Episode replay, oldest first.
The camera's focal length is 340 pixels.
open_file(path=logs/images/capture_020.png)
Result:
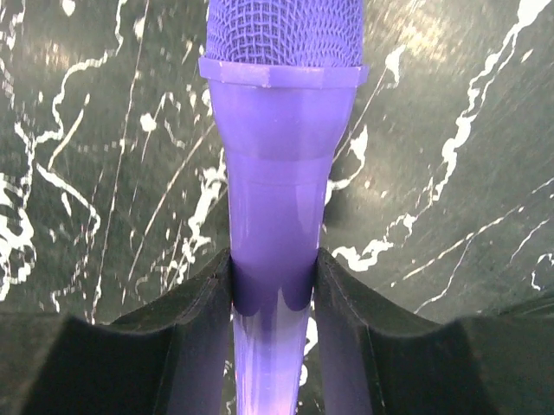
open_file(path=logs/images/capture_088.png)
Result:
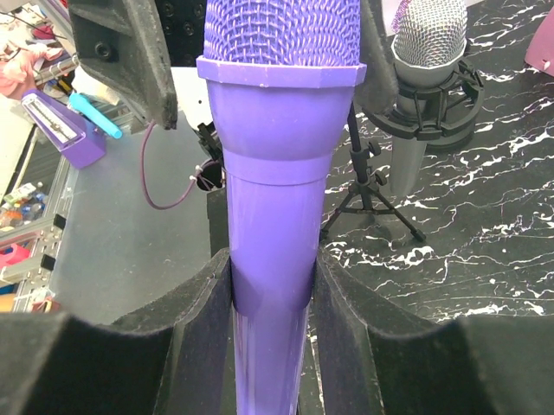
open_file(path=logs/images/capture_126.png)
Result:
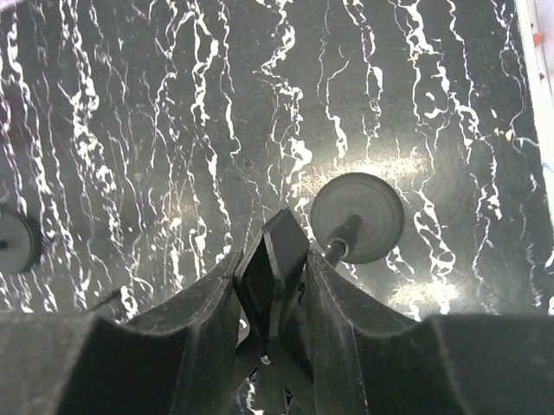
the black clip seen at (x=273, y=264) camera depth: 13.0cm
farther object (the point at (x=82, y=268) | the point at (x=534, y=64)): the point at (x=82, y=268)
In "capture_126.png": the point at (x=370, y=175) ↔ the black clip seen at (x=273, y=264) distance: 31.0cm
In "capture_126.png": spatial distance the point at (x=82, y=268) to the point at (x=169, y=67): 34.8cm
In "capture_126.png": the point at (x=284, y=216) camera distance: 14.9cm
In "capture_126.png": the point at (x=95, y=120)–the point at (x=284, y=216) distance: 50.1cm
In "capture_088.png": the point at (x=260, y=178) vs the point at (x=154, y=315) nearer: the point at (x=154, y=315)
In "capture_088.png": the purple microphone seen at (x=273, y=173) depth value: 9.9cm
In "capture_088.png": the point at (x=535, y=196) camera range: 48.6cm
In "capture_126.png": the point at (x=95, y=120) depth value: 53.1cm
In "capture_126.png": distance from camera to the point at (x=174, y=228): 49.6cm
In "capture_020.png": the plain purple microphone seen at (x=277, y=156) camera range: 9.7cm
